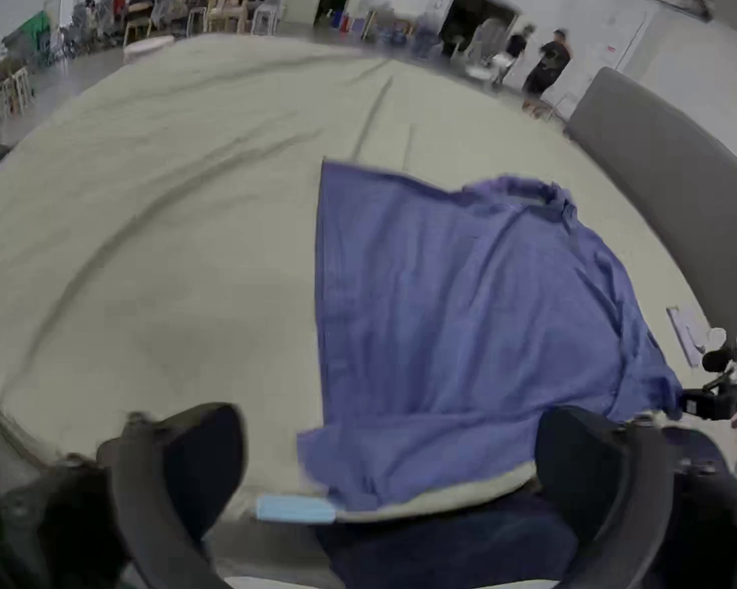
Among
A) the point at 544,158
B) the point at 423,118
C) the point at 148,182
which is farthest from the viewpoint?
the point at 544,158

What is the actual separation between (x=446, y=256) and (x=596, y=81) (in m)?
1.66

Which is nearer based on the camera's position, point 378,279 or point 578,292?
point 378,279

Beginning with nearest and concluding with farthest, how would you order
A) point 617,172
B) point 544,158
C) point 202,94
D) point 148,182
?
1. point 148,182
2. point 202,94
3. point 544,158
4. point 617,172

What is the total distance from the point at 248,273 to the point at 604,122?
5.479ft

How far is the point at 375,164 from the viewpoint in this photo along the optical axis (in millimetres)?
386

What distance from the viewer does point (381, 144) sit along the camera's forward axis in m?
0.43

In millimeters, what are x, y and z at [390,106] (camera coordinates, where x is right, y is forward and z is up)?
(44, 553, 426)

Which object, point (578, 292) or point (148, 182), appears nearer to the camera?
point (148, 182)

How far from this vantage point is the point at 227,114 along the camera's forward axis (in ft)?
1.26

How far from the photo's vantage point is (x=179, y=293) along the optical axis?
0.21 m

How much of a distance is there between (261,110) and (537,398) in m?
0.58

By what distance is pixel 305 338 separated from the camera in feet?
0.73

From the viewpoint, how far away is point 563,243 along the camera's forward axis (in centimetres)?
40.4

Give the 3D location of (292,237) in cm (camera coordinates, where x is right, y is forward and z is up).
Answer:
(-7.6, 27.4, 5.5)

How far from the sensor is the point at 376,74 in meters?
0.71

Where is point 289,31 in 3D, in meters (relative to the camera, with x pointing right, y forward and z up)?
(-1.596, 3.619, 4.757)

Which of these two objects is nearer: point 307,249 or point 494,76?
point 307,249

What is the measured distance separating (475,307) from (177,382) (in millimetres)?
277

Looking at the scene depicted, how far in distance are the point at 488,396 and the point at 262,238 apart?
0.843ft

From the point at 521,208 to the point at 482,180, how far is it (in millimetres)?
84

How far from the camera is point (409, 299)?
269 millimetres

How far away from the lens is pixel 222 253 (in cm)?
24.4
